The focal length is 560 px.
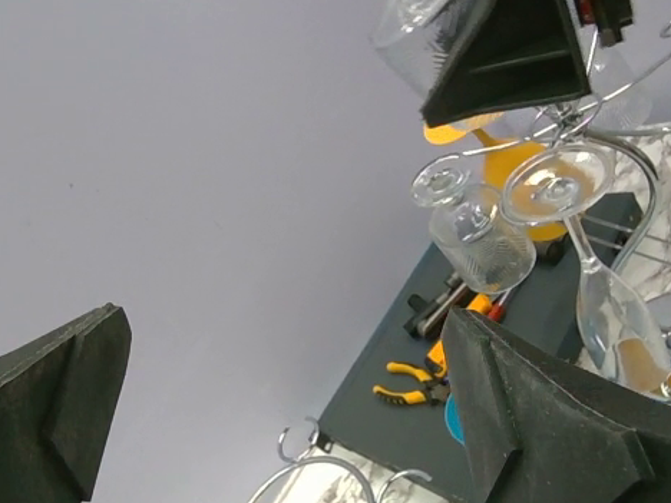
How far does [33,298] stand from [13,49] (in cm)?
27.1

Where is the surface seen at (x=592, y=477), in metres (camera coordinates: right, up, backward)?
(0.035, -0.031, -0.078)

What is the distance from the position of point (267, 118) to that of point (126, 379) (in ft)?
1.273

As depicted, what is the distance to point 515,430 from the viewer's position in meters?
0.106

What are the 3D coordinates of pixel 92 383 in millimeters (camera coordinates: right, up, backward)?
(-56, -30, -126)

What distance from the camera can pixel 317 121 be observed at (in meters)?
0.821

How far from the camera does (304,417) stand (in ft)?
2.719

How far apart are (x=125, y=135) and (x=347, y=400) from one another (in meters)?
0.456

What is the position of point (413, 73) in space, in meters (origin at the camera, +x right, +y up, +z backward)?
(0.040, 0.092, -0.293)

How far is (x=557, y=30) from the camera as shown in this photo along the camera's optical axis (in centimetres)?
24.8

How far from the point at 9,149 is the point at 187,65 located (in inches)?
9.30

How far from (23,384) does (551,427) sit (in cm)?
8.9

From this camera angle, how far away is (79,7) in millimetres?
620

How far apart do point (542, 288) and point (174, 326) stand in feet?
1.529

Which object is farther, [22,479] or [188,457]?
[188,457]

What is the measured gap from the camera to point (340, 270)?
0.857m

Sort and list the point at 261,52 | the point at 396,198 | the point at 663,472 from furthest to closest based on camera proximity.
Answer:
the point at 396,198 > the point at 261,52 > the point at 663,472

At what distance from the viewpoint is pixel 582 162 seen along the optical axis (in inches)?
14.41

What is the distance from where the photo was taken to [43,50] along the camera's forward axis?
600mm

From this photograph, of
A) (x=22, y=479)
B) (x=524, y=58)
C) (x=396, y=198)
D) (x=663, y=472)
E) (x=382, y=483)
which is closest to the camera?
(x=663, y=472)

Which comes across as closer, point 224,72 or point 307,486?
point 224,72

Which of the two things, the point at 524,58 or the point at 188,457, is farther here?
the point at 188,457

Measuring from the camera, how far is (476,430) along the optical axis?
5.14 inches
